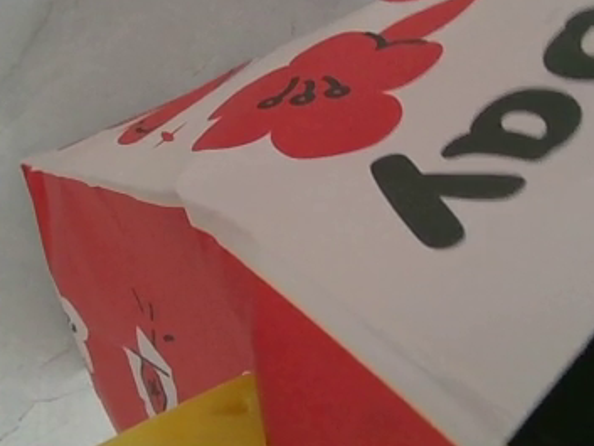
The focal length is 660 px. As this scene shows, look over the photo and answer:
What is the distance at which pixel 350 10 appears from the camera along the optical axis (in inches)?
14.07

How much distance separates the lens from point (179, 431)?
0.076 metres

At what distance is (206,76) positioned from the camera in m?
0.329

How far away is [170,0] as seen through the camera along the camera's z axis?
0.322 m

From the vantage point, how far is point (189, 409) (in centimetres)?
8.0

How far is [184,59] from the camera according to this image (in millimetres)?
325

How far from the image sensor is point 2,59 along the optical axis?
0.295 meters

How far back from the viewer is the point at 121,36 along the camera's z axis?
1.029ft

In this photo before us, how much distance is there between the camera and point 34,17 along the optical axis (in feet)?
0.982
